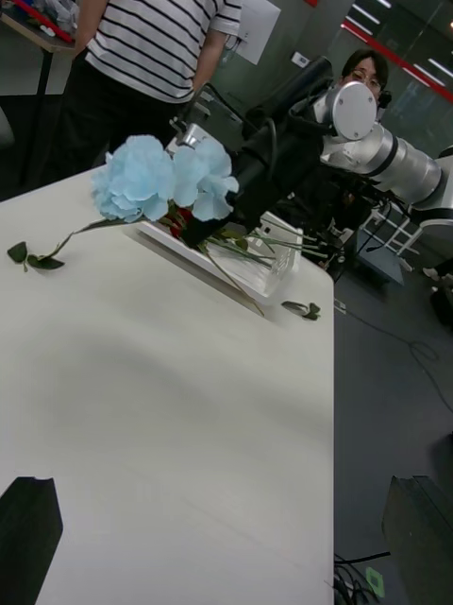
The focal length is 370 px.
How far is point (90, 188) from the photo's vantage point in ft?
2.797

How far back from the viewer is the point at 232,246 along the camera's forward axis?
93.8 centimetres

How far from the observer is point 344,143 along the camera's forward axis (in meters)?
0.461

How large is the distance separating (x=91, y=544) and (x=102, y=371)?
214 mm

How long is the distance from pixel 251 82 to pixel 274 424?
17.083ft

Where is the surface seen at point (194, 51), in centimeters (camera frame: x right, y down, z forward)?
(-9.9, -84.7, 123.6)

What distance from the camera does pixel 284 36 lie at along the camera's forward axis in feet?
14.934

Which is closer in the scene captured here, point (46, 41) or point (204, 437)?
point (204, 437)

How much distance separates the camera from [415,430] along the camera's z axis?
2156 millimetres

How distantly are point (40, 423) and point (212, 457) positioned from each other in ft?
0.735

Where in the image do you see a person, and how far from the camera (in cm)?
(156,47), 116.3 cm

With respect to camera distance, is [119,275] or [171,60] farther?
[171,60]

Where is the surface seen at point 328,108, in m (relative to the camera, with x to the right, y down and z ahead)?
(0.124, -0.231, 0.436)

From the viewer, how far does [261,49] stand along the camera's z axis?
3.039 m

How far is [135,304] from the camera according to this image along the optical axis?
64.7cm

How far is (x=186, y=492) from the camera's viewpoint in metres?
0.450

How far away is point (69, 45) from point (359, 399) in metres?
2.380

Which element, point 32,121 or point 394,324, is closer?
point 32,121
